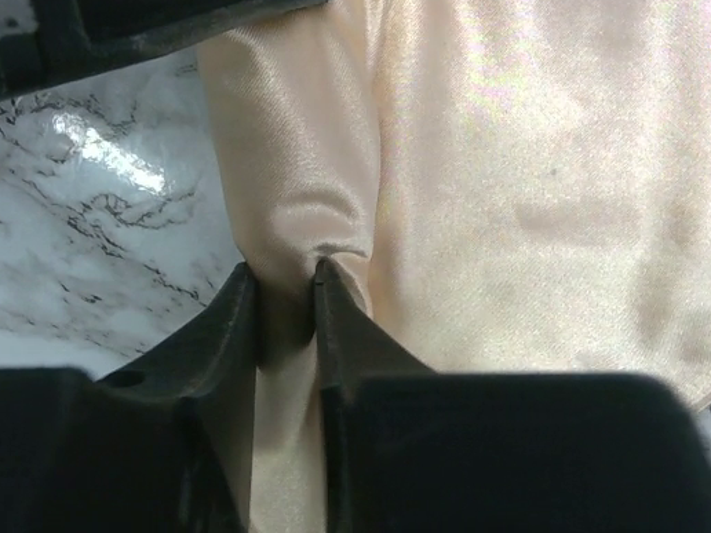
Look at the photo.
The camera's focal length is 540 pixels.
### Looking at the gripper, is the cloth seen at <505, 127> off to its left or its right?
Right, I think.

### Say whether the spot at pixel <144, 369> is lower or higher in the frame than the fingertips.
In the frame, the spot at pixel <144, 369> appears lower than the fingertips.

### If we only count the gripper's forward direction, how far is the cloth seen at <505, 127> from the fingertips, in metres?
Still 0.031 metres.

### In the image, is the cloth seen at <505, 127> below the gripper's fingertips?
No.

